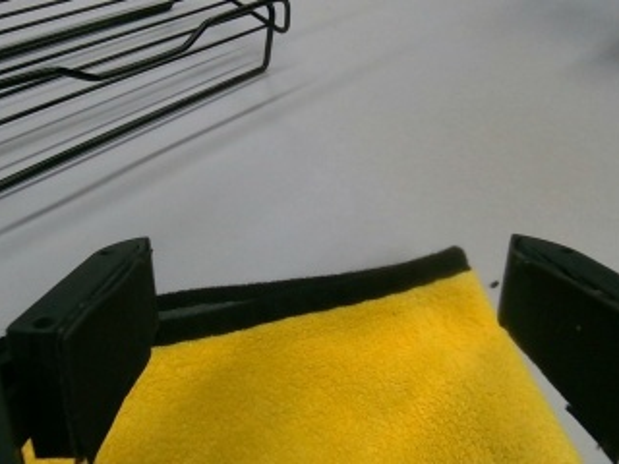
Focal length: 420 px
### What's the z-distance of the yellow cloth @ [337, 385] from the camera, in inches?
6.2

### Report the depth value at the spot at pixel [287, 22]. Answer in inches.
12.7

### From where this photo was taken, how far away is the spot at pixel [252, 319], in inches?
6.7

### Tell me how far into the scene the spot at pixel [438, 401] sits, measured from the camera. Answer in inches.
6.3

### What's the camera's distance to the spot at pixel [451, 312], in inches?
7.2

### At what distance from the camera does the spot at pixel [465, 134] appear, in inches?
10.5

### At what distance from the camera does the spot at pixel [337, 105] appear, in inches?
10.6

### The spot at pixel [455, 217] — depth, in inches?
8.7

